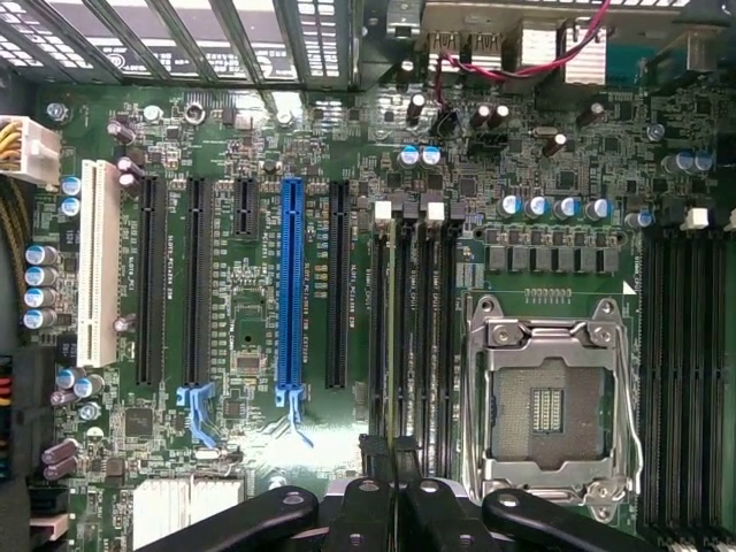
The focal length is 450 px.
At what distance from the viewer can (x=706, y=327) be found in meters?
0.210

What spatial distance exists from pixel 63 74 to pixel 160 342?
0.405 feet

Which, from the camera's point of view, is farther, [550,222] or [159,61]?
[550,222]

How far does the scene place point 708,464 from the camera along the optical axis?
0.683 feet

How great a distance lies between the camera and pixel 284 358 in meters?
0.197

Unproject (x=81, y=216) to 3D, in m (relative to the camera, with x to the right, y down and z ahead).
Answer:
(-0.119, -0.027, 0.187)

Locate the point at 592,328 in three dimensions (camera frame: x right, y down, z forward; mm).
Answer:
(102, 21, 204)

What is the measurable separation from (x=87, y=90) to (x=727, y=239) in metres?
0.295

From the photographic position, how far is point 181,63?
0.611ft

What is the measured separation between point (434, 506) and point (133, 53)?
0.633 feet

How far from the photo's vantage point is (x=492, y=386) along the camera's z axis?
204mm

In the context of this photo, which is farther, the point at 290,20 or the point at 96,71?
the point at 96,71

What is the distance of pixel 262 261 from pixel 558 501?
0.566ft

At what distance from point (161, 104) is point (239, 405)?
5.53 inches

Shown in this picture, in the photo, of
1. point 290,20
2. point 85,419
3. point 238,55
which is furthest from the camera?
point 85,419

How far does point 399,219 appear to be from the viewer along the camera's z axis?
20.3 cm

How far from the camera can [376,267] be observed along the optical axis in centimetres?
20.4

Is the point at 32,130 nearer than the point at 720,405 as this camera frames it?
Yes

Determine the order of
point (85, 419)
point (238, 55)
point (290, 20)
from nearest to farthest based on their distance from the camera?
point (290, 20)
point (238, 55)
point (85, 419)

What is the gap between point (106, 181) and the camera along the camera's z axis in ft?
0.622

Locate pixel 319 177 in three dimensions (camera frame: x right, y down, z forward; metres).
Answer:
(-0.022, -0.047, 0.206)

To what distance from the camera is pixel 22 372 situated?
0.591ft

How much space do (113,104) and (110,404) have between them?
135mm
